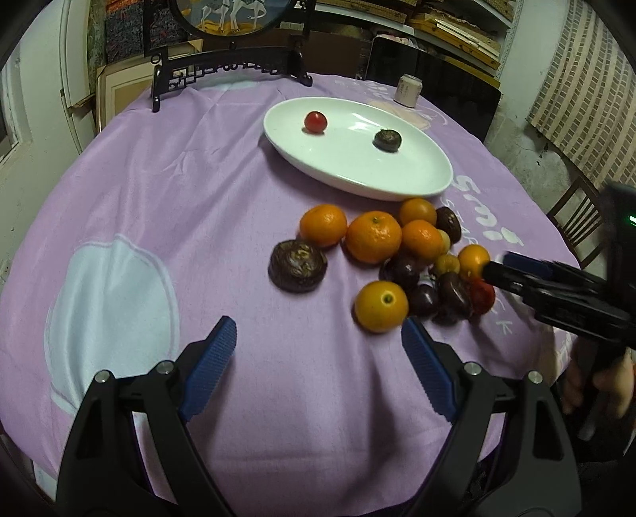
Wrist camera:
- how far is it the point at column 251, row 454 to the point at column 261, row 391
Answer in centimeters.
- 4.1 centimeters
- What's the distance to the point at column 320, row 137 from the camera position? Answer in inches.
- 12.2 inches
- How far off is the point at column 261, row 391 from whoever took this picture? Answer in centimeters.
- 12.3 centimeters
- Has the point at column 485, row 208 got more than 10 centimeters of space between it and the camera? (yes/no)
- yes
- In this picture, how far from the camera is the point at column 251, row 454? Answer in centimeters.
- 9.6 centimeters
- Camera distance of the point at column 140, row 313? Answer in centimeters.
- 12.8 centimeters
